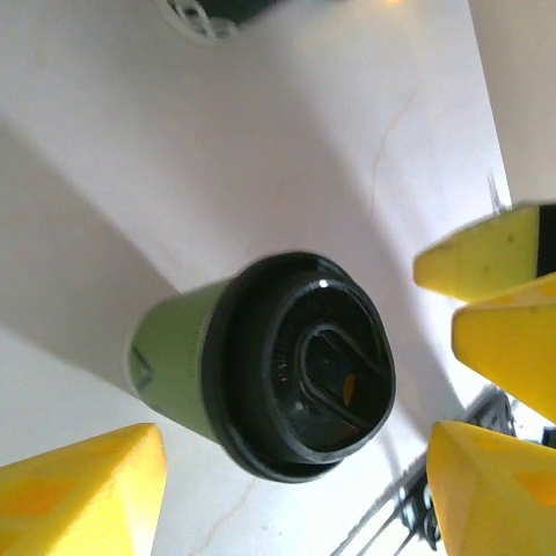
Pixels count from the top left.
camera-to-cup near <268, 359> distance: 14.9 cm
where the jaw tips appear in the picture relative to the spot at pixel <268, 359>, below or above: below
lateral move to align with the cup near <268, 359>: 0.8 cm left
